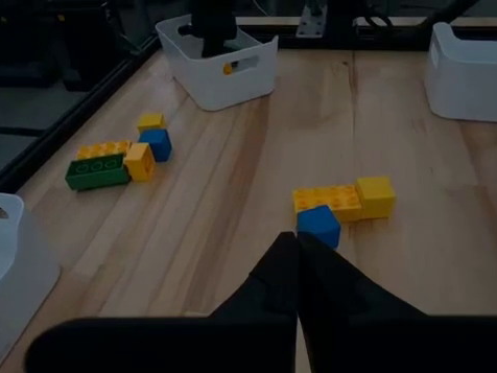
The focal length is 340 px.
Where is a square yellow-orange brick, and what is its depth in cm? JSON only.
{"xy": [375, 189], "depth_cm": 32.2}
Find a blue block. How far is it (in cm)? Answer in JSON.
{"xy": [317, 220], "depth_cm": 29.8}
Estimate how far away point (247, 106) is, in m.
0.504
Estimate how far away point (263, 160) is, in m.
0.410
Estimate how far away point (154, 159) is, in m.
0.407
